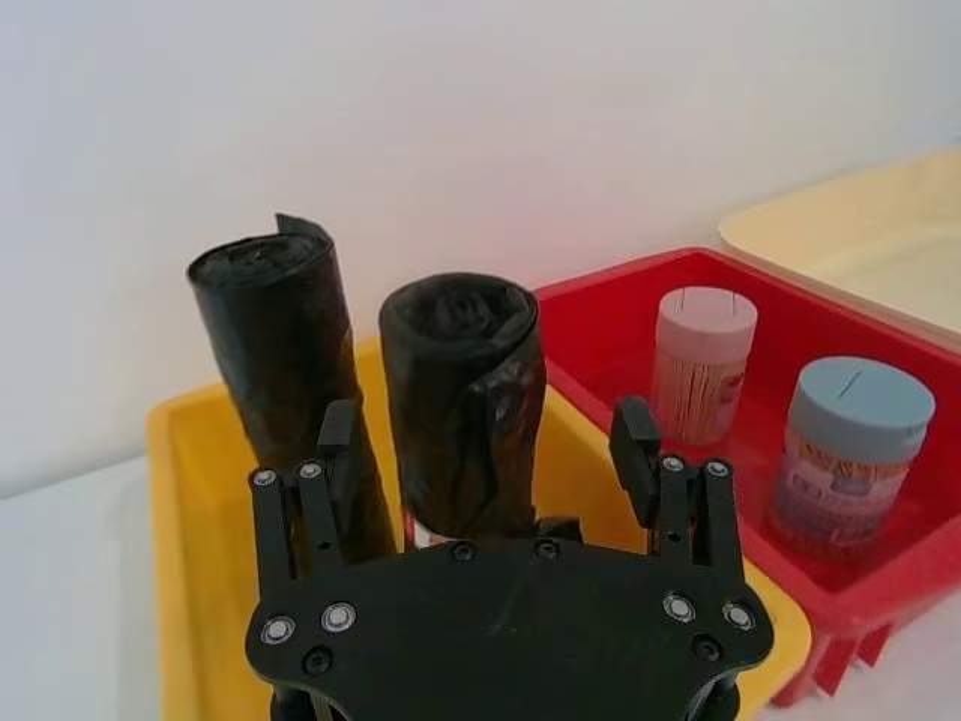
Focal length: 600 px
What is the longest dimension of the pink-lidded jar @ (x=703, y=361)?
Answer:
0.089 metres
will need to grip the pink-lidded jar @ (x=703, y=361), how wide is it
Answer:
0.045 metres
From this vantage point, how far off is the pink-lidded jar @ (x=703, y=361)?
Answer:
0.306 metres
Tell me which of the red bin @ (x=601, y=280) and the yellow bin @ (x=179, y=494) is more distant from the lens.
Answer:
The red bin
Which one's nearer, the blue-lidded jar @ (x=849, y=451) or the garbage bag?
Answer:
The garbage bag
